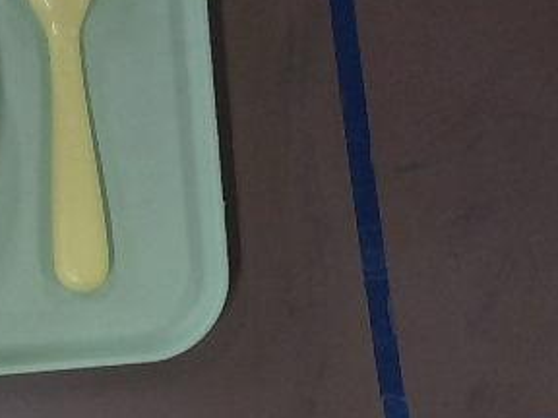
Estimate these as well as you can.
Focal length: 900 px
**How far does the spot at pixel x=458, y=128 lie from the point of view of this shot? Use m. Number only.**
0.383

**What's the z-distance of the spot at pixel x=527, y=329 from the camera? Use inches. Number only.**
15.4

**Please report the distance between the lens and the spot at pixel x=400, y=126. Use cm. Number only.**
38.0

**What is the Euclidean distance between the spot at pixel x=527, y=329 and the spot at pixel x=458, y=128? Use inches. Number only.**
3.5

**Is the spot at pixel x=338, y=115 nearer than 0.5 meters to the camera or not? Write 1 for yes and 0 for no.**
1

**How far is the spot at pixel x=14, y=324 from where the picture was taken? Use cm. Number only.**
35.7

